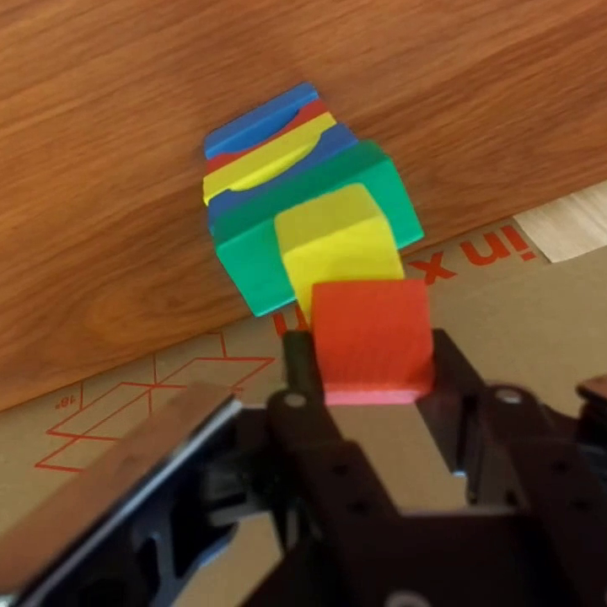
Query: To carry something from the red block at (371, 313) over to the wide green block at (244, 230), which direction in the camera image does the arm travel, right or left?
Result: left
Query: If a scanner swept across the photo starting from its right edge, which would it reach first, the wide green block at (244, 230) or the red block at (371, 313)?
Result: the red block
